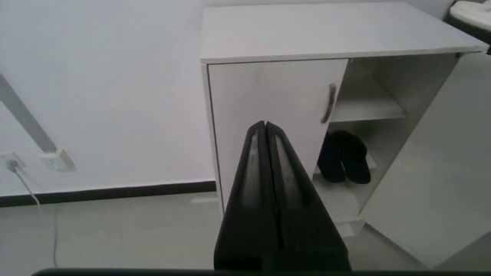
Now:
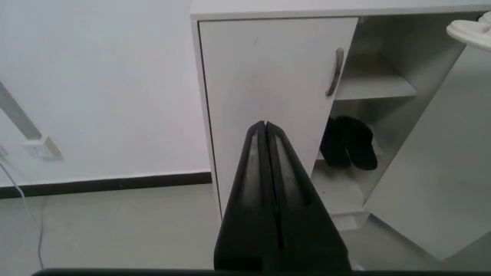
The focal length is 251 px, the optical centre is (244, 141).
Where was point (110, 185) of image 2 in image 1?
[119, 193]
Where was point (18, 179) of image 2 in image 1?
[34, 187]
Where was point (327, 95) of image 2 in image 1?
[322, 122]
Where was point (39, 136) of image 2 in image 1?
[55, 150]
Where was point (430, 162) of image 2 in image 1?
[418, 178]
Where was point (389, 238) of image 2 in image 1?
[384, 246]
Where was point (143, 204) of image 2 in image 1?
[151, 211]
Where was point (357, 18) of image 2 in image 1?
[347, 59]
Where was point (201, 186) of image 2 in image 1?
[205, 194]
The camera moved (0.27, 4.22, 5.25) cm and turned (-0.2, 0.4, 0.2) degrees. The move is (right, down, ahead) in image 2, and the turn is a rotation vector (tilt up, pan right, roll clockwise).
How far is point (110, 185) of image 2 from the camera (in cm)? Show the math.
Match in image 1: (119, 193)
Lens distortion: small
Without the rotation = (119, 193) rotated by (0.2, -0.4, -0.2) degrees = (117, 193)
Disparity in y = 193 - 185 = 8 px, too small to triangulate
Estimated depth: about 100.2 cm
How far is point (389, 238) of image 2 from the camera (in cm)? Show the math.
Match in image 1: (384, 246)
Lens distortion: small
Without the rotation = (384, 246) rotated by (0.2, -0.4, -0.2) degrees = (382, 244)
Disparity in x = 382 - 389 = -7 px, too small to triangulate
Estimated depth: about 91.0 cm
